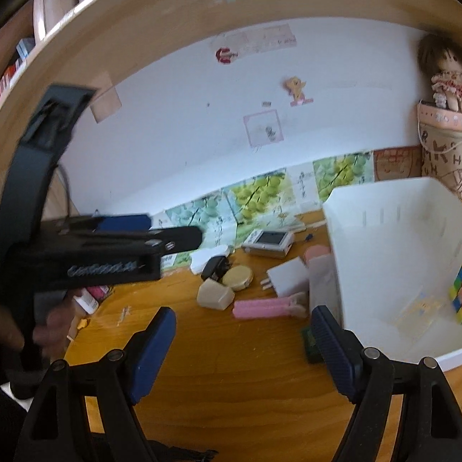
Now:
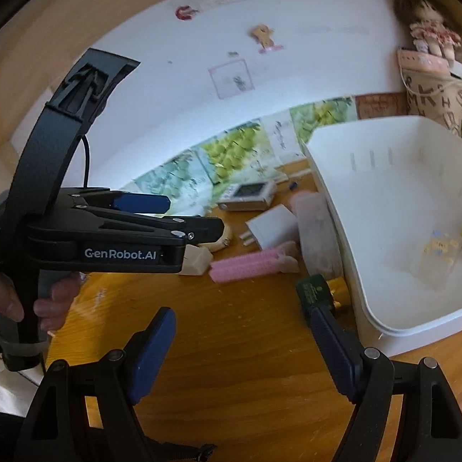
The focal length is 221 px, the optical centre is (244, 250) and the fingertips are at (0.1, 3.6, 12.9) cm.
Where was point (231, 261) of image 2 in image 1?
[251, 302]
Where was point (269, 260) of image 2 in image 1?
[283, 306]
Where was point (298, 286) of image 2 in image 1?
[303, 331]
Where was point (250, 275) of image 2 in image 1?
[265, 316]
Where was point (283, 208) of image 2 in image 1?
[299, 260]
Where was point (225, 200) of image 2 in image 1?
[249, 245]
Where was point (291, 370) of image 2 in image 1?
[290, 394]
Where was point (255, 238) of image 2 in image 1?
[272, 285]
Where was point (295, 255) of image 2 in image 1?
[304, 303]
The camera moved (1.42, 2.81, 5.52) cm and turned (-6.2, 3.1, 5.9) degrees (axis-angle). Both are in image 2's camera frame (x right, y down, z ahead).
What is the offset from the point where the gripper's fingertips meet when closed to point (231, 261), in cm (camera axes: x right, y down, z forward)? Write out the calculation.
Same point in image 1: (251, 302)
Lens distortion: too large to triangulate
Estimated depth ≈ 26.1 cm
Right of the camera = (x − centre x) × depth ÷ focal length = (231 − 244) × 26.1 ÷ 221 = -1.5 cm
Down from the camera = (y − centre y) × depth ÷ focal length = (261 − 250) × 26.1 ÷ 221 = 1.3 cm
From the fingertips = (right, down, depth) − fingertips = (-1.5, 1.3, 26.1) − (0.1, 3.6, 12.9) = (-1.6, -2.3, 13.2) cm
Between the fingers? no
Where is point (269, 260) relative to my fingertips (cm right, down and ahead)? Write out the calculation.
Same point in image 1: (283, 306)
Lens distortion: too large to triangulate
Estimated depth ≈ 24.0 cm
Right of the camera = (x − centre x) × depth ÷ focal length = (269 − 244) × 24.0 ÷ 221 = 2.7 cm
Down from the camera = (y − centre y) × depth ÷ focal length = (260 − 250) × 24.0 ÷ 221 = 1.1 cm
From the fingertips = (right, down, depth) − fingertips = (2.7, 1.1, 24.0) − (0.1, 3.6, 12.9) = (2.6, -2.5, 11.1) cm
Between the fingers? no
